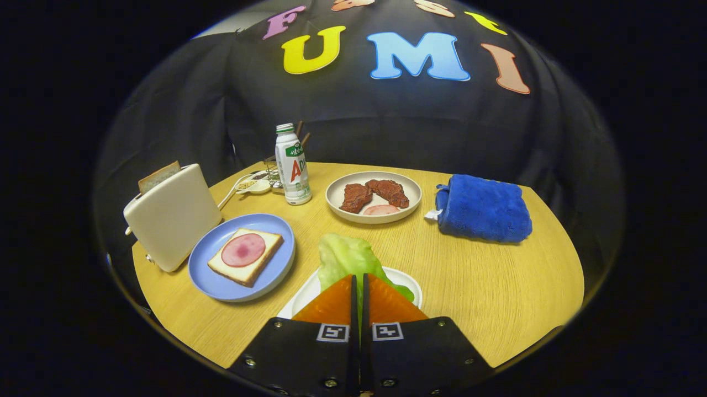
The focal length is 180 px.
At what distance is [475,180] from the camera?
0.321 metres

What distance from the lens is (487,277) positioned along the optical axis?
0.192m

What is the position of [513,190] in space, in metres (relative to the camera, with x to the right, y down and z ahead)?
(0.331, -0.037, 0.279)

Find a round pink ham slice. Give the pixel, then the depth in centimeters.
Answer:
(243, 249), 24.5 centimeters

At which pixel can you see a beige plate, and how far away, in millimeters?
(335,194), 418 millimeters

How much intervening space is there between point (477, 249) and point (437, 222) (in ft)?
0.328

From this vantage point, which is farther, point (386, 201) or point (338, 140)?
point (338, 140)

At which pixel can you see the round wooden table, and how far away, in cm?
(497,286), 17.2 cm

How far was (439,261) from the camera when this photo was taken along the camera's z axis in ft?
0.776

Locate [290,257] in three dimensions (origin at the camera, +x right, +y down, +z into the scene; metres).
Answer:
(-0.091, 0.080, 0.222)

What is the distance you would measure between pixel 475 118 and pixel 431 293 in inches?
25.33

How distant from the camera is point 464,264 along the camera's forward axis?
8.73 inches

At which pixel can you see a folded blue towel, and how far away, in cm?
[481,208], 26.1 cm

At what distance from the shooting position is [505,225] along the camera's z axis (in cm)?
23.5

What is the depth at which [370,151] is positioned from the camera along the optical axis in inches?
26.06

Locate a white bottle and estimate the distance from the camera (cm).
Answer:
(293, 165), 35.5 cm

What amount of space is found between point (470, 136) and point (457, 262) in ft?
1.769

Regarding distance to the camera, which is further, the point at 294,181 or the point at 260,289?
the point at 294,181

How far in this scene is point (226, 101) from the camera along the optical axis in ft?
2.131

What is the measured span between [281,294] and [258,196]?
36.5 cm

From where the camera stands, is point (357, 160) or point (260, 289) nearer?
point (260, 289)

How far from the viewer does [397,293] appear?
106mm

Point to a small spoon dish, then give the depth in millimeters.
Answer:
[251, 184], 498 millimeters
